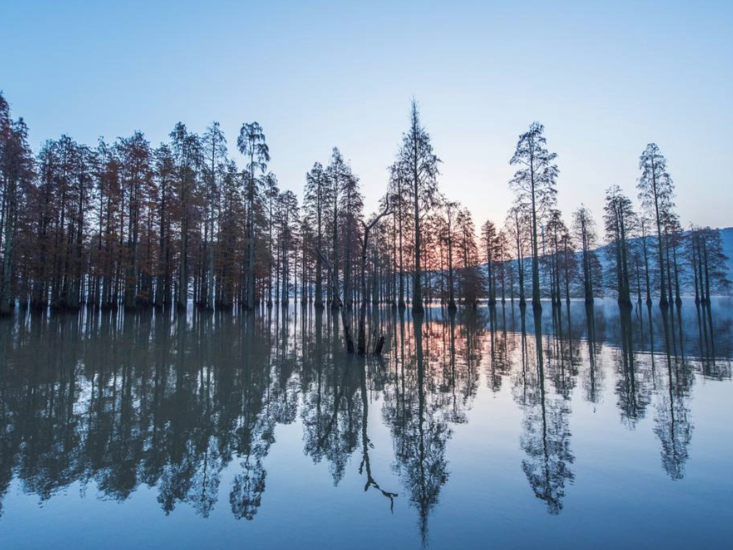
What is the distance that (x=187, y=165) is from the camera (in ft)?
105

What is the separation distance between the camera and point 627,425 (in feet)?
16.8

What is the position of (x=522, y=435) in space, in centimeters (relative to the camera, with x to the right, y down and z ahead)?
(195, 200, 485)

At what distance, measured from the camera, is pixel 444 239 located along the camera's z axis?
145 feet

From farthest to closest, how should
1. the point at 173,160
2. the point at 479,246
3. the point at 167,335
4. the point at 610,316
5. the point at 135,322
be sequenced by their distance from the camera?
1. the point at 479,246
2. the point at 173,160
3. the point at 610,316
4. the point at 135,322
5. the point at 167,335

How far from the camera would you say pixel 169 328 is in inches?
728

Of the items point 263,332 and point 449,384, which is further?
point 263,332

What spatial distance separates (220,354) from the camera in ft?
35.7

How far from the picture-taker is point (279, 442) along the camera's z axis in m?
4.74

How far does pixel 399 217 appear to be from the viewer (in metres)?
34.2

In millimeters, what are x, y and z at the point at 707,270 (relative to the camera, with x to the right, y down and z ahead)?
(39574, -568, 45259)

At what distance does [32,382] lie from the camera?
24.3ft

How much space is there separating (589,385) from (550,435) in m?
3.04

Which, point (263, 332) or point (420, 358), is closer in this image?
point (420, 358)

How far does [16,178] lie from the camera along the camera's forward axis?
76.4ft

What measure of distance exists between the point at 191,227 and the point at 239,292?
15441mm

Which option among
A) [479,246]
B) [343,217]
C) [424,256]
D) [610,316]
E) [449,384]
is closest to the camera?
[449,384]

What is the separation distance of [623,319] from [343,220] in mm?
24572

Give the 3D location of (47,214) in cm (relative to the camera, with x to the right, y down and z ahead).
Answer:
(-2446, -464, 2975)

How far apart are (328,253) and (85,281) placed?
21914 millimetres

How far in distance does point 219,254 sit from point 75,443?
3738cm

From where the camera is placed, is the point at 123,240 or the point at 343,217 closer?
the point at 123,240

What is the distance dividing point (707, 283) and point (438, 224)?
31443mm
